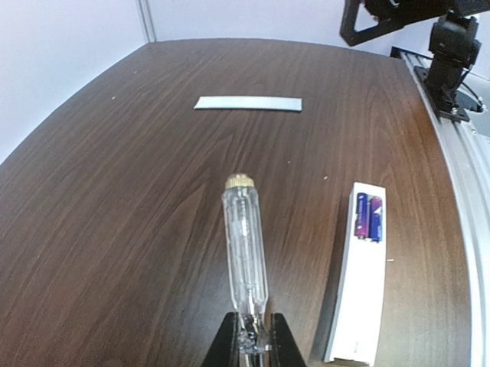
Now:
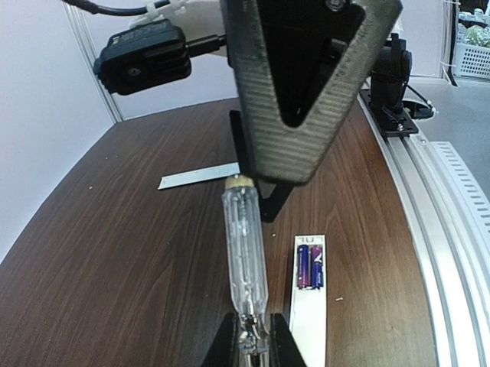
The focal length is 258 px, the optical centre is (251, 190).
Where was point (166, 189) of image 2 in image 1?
[203, 110]
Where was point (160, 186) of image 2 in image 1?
[197, 106]
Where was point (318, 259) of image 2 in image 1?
[378, 212]
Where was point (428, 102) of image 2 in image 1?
[479, 98]
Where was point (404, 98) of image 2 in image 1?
[459, 87]
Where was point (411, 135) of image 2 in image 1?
[462, 122]
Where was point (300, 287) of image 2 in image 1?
[358, 237]
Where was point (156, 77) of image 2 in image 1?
moved
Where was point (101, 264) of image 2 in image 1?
[115, 176]
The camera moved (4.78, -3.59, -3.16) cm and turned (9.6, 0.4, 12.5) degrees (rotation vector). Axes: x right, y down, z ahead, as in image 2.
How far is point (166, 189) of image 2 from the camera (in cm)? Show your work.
In image 1: (203, 110)
Lens distortion: small
Without the rotation = (203, 110) rotated by (-9.6, -0.4, -12.5) degrees = (192, 167)
Parallax in x = 192 - 166 = 26 px
Pixels from centre = 192 - 251 = -59 px
Depth = (focal length * move right - pixels from centre * move ahead) / parallax = (258 * 4.78 - (-59) * (-3.16)) / 26 = (1233.24 - 186.44) / 26 = 1046.8 / 26 = 40.3 cm
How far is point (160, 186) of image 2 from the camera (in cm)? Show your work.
In image 1: (197, 106)
Lens distortion: small
Without the rotation = (197, 106) rotated by (-9.6, -0.4, -12.5) degrees = (185, 165)
Parallax in x = 185 - 160 = 25 px
Pixels from centre = 185 - 251 = -66 px
Depth = (focal length * move right - pixels from centre * move ahead) / parallax = (258 * 4.78 - (-66) * (-3.16)) / 25 = (1233.24 - 208.56) / 25 = 1024.68 / 25 = 41.0 cm
